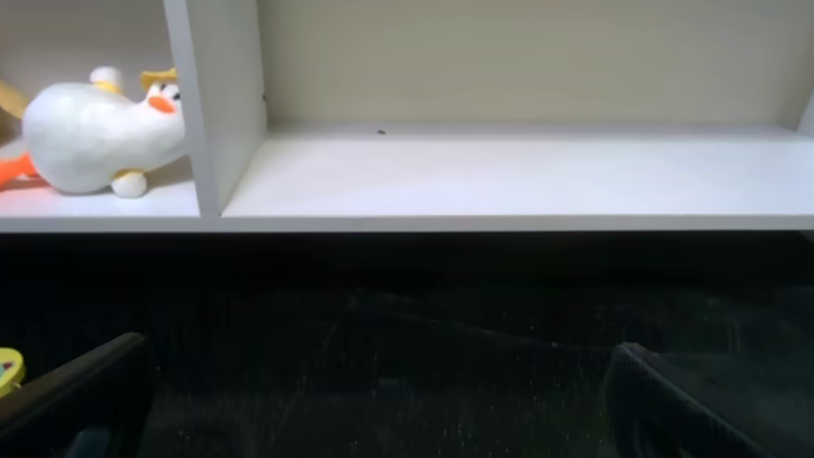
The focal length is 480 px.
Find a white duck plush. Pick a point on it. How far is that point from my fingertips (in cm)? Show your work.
Where the fingertips would meet: at (381, 347), depth ≈ 9.9 cm
White duck plush: at (102, 137), depth ≈ 31.4 cm
Forward = object depth − fingertip depth = 31.4 − 9.9 = 21.5 cm
Right of the fingertips ≈ -18.4 cm
Down from the fingertips ≈ -7.3 cm
Straight-line distance = √(forward² + right² + down²) = √(21.5² + (-18.4)² + (-7.3)²) = 29.2 cm
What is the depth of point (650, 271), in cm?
41.3
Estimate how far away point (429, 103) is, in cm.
48.4
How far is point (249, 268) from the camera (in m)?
0.415
